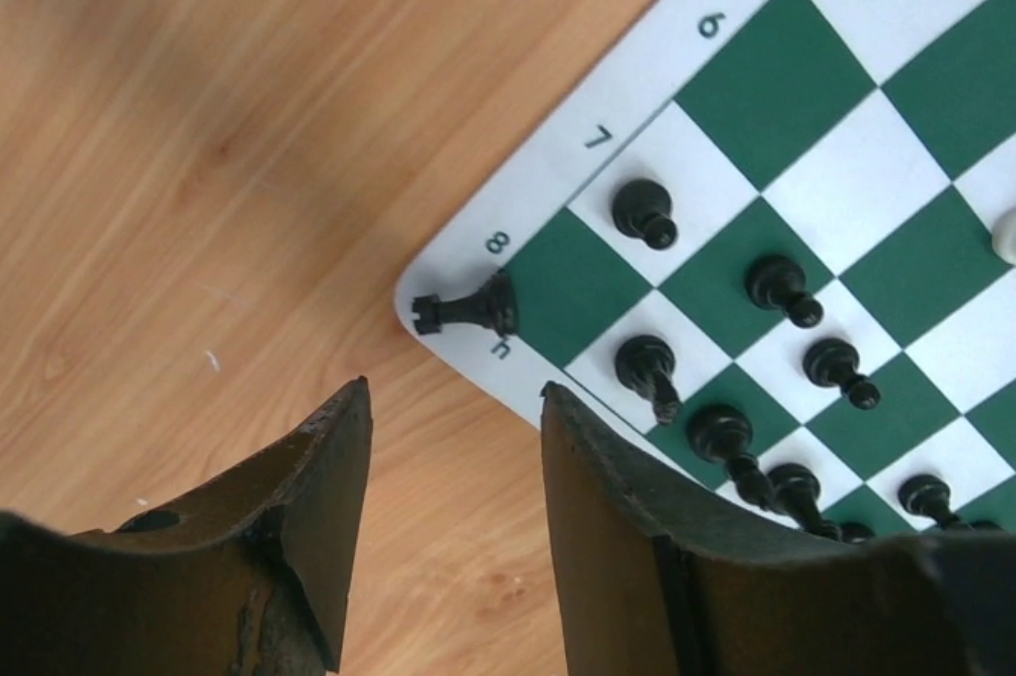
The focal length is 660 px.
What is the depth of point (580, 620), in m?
0.10
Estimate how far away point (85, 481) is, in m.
0.21
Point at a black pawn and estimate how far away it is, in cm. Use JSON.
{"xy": [640, 205], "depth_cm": 16.8}
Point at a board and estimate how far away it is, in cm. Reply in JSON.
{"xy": [845, 88], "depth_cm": 16.3}
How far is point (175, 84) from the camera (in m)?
0.16
